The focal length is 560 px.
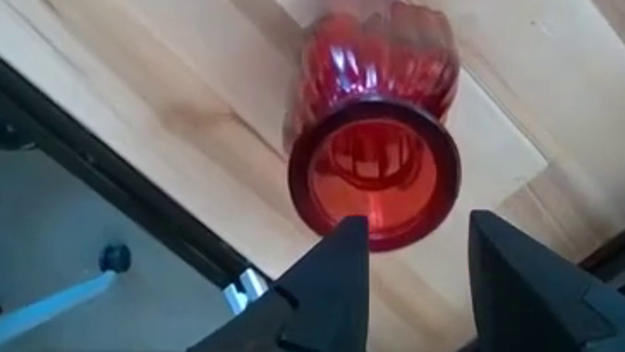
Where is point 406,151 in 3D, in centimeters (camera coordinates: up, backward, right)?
(0.6, -12.4, 2.1)

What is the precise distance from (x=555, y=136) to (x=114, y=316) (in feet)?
4.15

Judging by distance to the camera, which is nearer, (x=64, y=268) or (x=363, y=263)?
(x=363, y=263)

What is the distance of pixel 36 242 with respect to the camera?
1.26m

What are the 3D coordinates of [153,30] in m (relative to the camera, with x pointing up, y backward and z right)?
(0.057, -0.220, -0.061)

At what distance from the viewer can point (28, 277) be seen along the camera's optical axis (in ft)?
4.25

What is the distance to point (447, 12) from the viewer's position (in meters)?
0.21

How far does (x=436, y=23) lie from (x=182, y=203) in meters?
0.13

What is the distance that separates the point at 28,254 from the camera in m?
1.27

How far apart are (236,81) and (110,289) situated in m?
1.17

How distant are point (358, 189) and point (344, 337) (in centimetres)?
6.2

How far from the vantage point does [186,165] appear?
245 mm

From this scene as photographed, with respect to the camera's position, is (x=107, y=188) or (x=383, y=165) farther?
(x=107, y=188)

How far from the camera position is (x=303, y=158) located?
4.83 inches

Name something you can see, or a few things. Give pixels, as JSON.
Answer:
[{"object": "red vase", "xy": [375, 126]}]

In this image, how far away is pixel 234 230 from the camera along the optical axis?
0.845 ft

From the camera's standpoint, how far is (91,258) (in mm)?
1259
